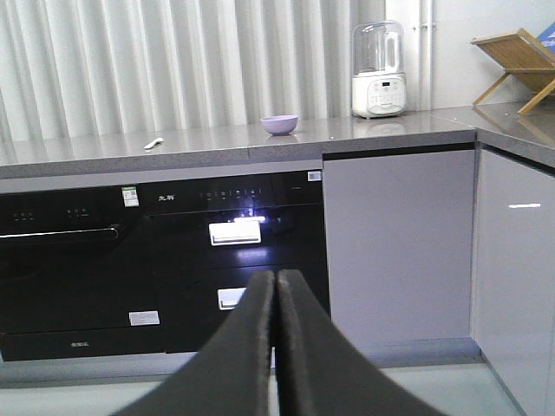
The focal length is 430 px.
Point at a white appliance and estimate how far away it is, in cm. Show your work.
Pixel: (378, 91)
Endpoints: (379, 22), (379, 116)
Span in pixels = 116 - 22 = 94 px
Real span ≈ 36.1 cm
Depth = focal length × real span / span in pixels = 430 × 36.1 / 94 = 165.1 cm
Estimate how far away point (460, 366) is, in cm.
149.1
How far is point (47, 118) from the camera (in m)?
1.962
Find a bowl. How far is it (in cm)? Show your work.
Pixel: (276, 125)
Endpoints: (263, 126), (296, 124)
Span in pixels = √((296 - 263)² + (126 - 124)²) = 33 px
Real span ≈ 11.2 cm
Depth = focal length × real span / span in pixels = 430 × 11.2 / 33 = 145.9 cm
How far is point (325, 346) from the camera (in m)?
0.079
